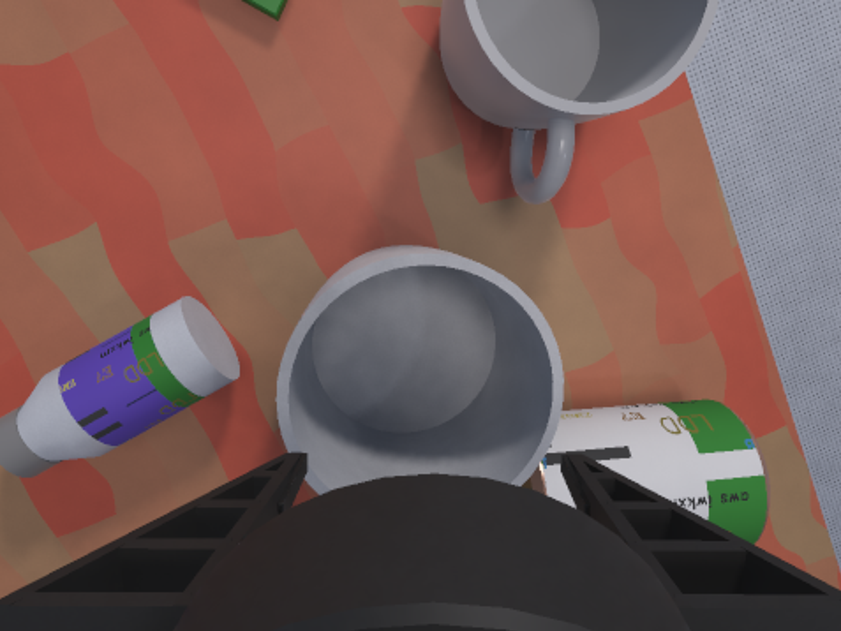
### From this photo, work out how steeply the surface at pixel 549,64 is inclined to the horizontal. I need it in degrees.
0

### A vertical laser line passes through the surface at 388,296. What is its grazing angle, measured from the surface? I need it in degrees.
90

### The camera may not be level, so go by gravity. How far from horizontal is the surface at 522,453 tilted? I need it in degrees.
89

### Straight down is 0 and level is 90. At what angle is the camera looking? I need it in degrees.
12

